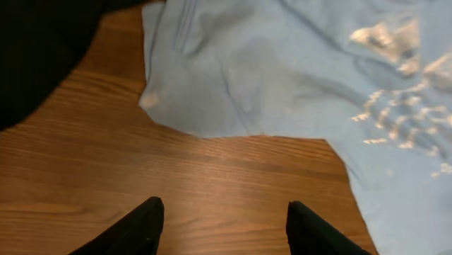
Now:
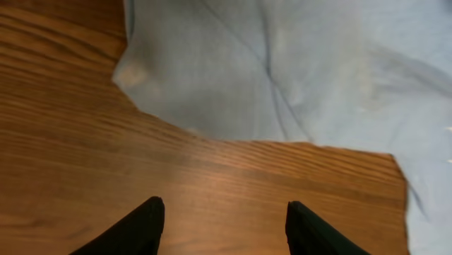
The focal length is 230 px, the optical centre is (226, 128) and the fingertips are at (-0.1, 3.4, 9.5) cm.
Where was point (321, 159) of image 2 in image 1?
[277, 148]
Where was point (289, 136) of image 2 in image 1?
[249, 132]
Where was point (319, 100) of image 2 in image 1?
[263, 106]
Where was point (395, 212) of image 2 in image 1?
[344, 186]
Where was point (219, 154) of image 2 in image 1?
[207, 148]
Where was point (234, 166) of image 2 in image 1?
[218, 157]
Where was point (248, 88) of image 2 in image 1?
[219, 103]
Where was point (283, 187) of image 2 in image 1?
[255, 170]
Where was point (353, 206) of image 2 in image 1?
[309, 182]
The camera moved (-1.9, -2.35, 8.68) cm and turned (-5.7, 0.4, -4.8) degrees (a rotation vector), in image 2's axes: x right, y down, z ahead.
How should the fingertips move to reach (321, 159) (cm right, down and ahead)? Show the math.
In image 1: (277, 148)
Lens distortion: small
Corrected for the turn = (277, 148) rotated by (5.7, -0.4, 4.8) degrees = (274, 129)
Disparity in x = 274 - 321 = -47 px
Pixels from centre = 274 - 226 = 48 px
Depth = (focal length * move right - pixels from centre * move ahead) / disparity = (230 * (-1.9) - 48 * 8.68) / (-47) = (-437 - 416.64) / (-47) = -853.64 / (-47) = 18.2 cm
Right of the camera = (x - centre x) * depth / focal length = (321 - 226) * 18.2 / 230 = 7.5 cm
Down from the camera = (y - centre y) * depth / focal length = (159 - 128) * 18.2 / 230 = 2.5 cm
From the fingertips = (right, down, depth) - fingertips = (7.5, 2.5, 18.2) - (-0.1, 3.4, 9.5) = (7.6, -0.9, 8.7) cm
Is that point where the fingertips would close? no
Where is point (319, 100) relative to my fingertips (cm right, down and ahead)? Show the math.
In image 1: (263, 106)
Lens distortion: small
Corrected for the turn = (263, 106) rotated by (5.7, -0.4, 4.8) degrees = (265, 86)
Disparity in x = 265 - 319 = -54 px
Pixels from centre = 265 - 226 = 39 px
Depth = (focal length * move right - pixels from centre * move ahead) / disparity = (230 * (-1.9) - 39 * 8.68) / (-54) = (-437 - 338.52) / (-54) = -775.52 / (-54) = 14.4 cm
Right of the camera = (x - centre x) * depth / focal length = (319 - 226) * 14.4 / 230 = 5.8 cm
Down from the camera = (y - centre y) * depth / focal length = (100 - 128) * 14.4 / 230 = -1.8 cm
From the fingertips = (right, down, depth) - fingertips = (5.8, -1.8, 14.4) - (-0.1, 3.4, 9.5) = (5.9, -5.2, 4.9) cm
Is that point where the fingertips would close? no
